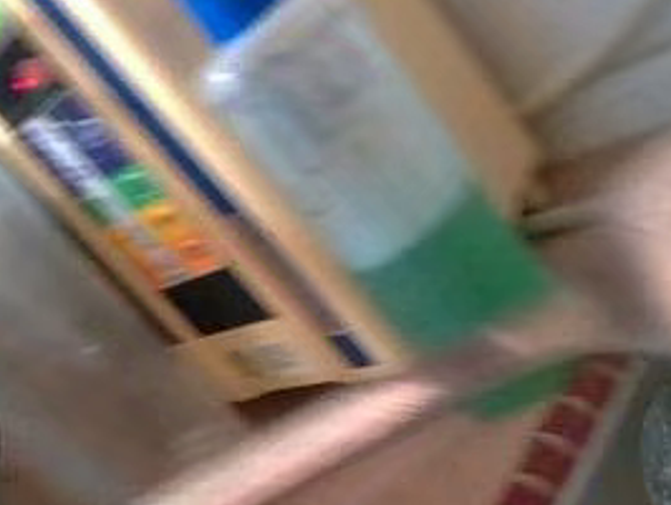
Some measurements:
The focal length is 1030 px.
### Camera-to-pixel (x=452, y=253) range?
A) 90.2 cm
B) 36.9 cm
C) 23.6 cm
D) 57.7 cm
B) 36.9 cm

### camera to pixel (x=664, y=205) distance pls
A) 96.5 cm
B) 44.3 cm
C) 9.3 cm
D) 20.3 cm
B) 44.3 cm

### closest to cam between pixel (x=478, y=56) and pixel (x=573, y=329)?
A) pixel (x=573, y=329)
B) pixel (x=478, y=56)
A) pixel (x=573, y=329)

